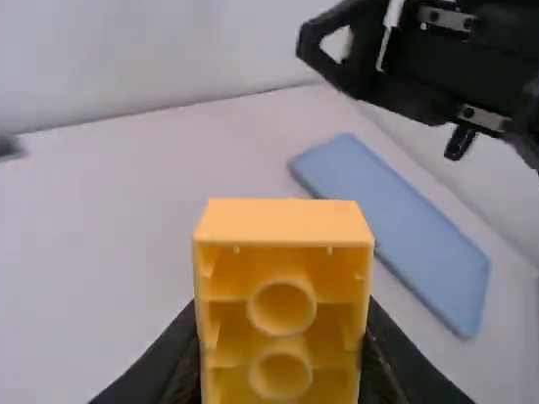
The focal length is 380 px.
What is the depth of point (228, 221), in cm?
7.6
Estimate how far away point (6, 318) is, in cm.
28.1
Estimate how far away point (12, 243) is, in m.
0.321
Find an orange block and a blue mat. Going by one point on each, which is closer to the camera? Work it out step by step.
Orange block: at (286, 220), depth ≈ 7.8 cm
Blue mat: at (399, 228), depth ≈ 66.1 cm
Compare the depths: 7.8 < 66.1
Closer to the camera: orange block
